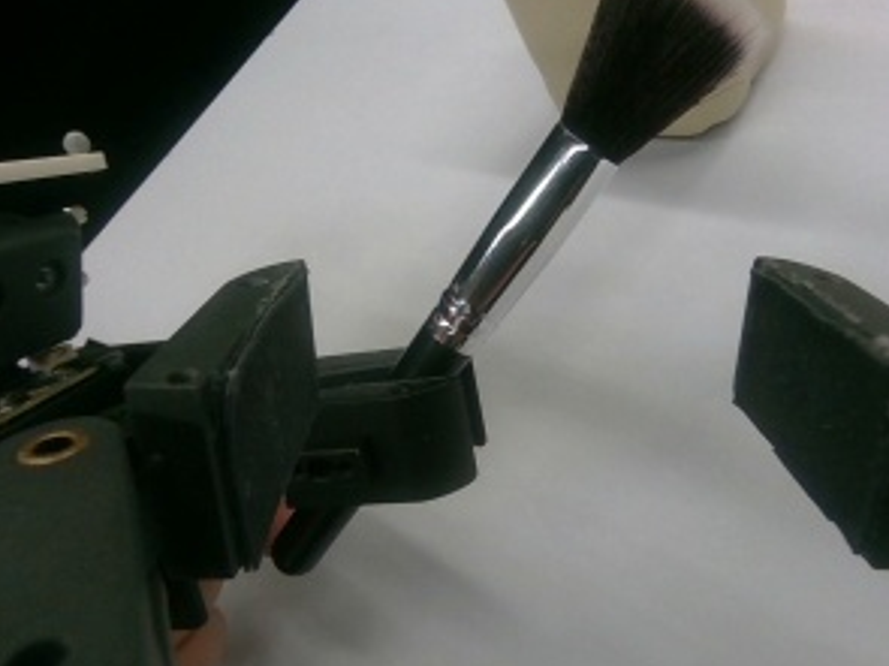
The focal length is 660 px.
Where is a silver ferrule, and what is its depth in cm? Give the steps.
Pixel: (565, 179)
Opposite edges: (444, 344), (586, 145)
Size in the image = sqrt((586 - 444)^2 + (344 - 145)^2) = 244 px
Actual size: about 4.7 cm
Distance from the camera = focal length * actual size / size in the image = 660 * 4.7 / 244 = 12.7 cm
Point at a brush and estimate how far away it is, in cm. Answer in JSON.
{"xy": [676, 31], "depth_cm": 10.6}
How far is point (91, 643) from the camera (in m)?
0.05
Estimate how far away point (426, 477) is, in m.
0.13
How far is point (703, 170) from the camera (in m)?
0.25
